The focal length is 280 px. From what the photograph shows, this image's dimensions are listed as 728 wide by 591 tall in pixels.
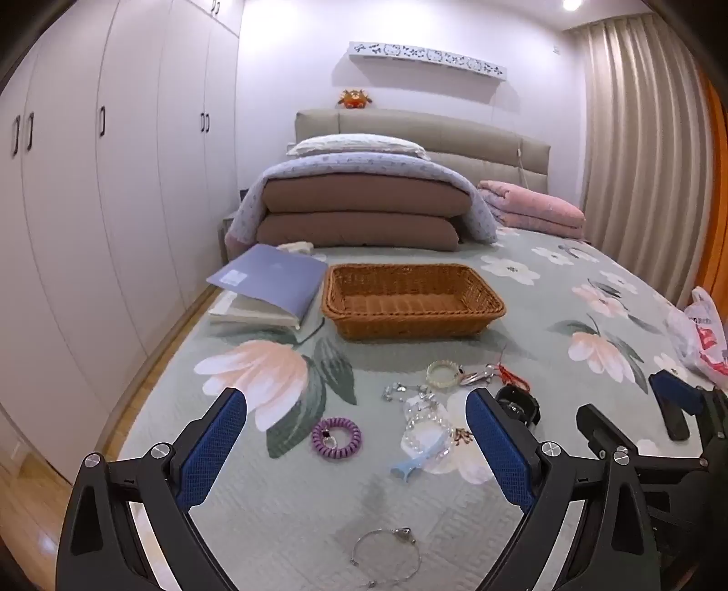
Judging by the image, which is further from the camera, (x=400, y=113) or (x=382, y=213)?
(x=400, y=113)

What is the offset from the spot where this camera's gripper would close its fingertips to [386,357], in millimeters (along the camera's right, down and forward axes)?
(40, 32, 272)

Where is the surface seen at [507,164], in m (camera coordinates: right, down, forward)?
(1.092, -1.072, 1.647)

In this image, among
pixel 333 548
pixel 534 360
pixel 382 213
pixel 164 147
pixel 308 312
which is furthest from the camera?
pixel 164 147

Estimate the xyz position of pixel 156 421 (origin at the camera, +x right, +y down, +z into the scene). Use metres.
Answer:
(-0.257, 0.141, 0.269)

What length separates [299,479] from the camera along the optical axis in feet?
0.773

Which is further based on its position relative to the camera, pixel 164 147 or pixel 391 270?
pixel 164 147

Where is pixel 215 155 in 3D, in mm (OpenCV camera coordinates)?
(-955, -1044, 1497)

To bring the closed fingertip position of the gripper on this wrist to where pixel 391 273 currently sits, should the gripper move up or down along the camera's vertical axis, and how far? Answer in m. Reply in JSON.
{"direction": "up", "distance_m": 0.106}

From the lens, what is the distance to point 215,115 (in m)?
1.353

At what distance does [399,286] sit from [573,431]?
0.404 m

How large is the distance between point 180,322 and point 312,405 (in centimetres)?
136.2

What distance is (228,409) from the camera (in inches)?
3.73

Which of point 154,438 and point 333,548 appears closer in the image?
point 333,548

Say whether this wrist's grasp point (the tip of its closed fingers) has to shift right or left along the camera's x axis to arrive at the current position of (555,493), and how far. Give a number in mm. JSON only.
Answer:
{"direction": "right", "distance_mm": 52}

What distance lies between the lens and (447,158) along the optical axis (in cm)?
163.8

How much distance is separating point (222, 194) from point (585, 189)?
2.935 metres

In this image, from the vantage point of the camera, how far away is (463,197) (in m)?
0.792

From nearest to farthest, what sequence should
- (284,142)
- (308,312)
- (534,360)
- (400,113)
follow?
(534,360), (308,312), (400,113), (284,142)

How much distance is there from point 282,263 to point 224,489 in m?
0.471

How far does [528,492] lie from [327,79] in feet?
7.490

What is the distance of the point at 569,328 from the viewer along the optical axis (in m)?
0.469

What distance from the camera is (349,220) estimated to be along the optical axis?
30.83 inches

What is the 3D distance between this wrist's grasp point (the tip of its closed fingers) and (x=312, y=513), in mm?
173

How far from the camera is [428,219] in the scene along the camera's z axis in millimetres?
813

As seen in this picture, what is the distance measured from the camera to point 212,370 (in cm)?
36.0

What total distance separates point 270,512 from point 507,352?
0.402 metres
